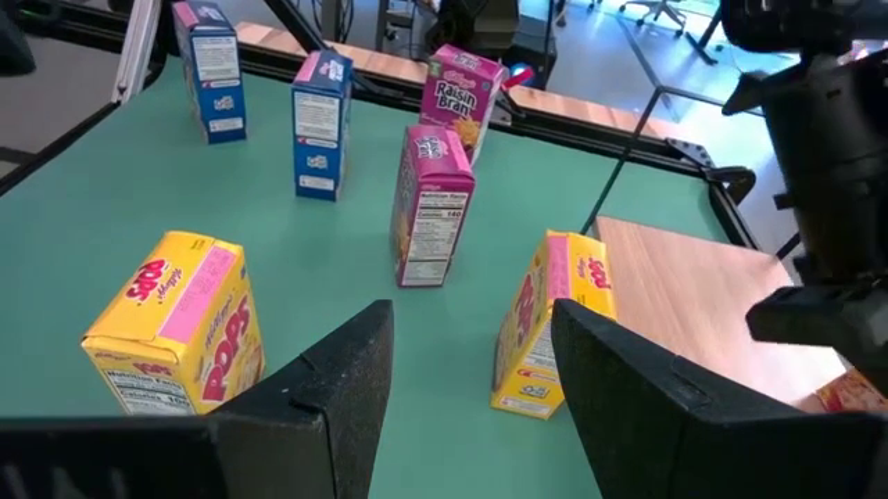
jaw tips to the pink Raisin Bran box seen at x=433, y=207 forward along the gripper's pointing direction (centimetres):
22.7
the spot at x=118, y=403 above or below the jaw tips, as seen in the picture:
below
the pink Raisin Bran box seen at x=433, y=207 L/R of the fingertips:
left
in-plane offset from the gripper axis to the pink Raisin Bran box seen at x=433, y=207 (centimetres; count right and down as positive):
[-1.8, 3.4]
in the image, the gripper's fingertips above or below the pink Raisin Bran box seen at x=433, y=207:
below
